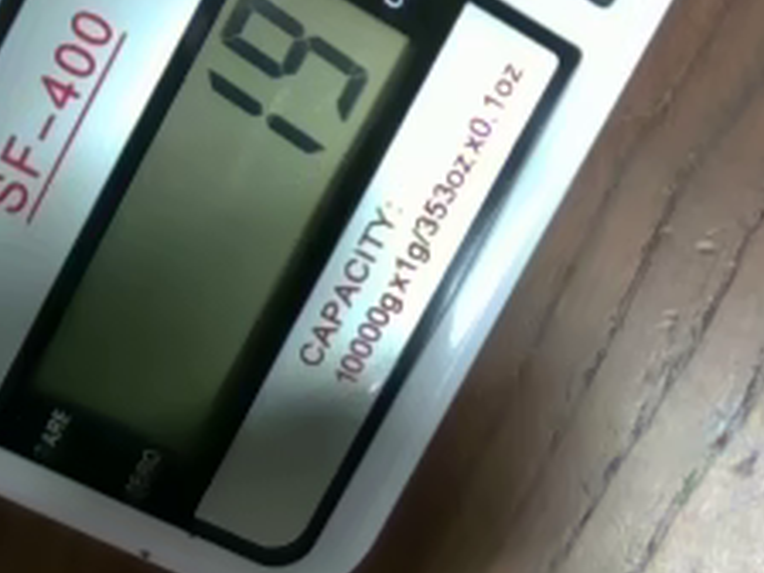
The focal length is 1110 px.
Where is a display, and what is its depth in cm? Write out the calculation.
Pixel: (271, 117)
Endpoints: (137, 165), (300, 249)
Span in pixels = sqrt((300 - 137)^2 + (249 - 165)^2) = 183 px
Physical span ≈ 2.0 cm
Depth = focal length * physical span / span in pixels = 1110 * 2.0 / 183 = 12.1 cm
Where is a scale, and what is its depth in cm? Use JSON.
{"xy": [66, 151], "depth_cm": 11.6}
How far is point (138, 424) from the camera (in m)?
0.122
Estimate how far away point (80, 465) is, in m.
0.122
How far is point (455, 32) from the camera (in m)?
0.122
